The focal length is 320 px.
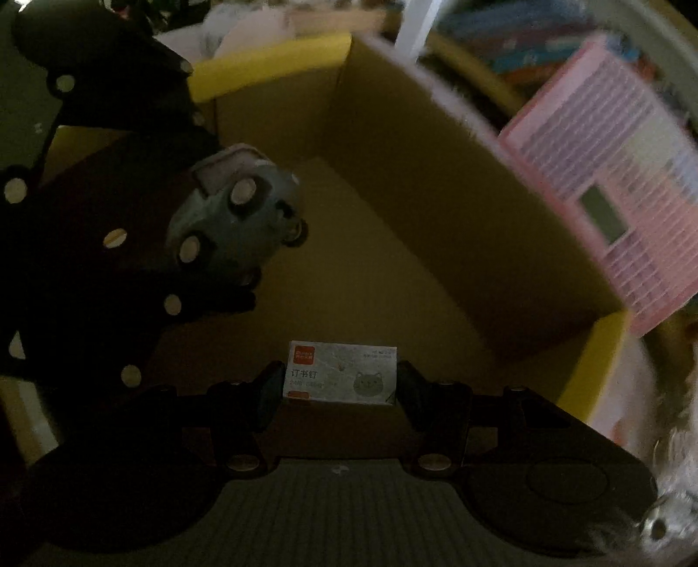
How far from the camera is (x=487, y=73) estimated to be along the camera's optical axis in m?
0.365

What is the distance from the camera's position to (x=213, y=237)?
11.3 centimetres

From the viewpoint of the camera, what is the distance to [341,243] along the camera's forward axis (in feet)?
0.767

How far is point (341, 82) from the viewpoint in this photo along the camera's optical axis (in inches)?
7.31

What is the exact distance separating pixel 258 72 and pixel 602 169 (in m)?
0.368

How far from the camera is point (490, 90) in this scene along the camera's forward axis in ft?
1.159

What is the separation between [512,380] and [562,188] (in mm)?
261

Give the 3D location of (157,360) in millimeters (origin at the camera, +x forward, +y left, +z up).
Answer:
(178, 111, -44)

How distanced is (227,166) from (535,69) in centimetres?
46.3

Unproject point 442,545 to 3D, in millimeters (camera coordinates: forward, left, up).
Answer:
(33, -15, -36)

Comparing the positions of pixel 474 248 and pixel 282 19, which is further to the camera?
pixel 282 19

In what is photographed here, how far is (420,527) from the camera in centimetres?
3.8

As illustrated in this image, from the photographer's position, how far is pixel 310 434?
178 millimetres

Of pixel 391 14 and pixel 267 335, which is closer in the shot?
pixel 267 335

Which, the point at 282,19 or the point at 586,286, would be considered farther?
the point at 282,19

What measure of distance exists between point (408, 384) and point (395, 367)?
0.022 meters

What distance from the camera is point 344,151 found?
0.230 m
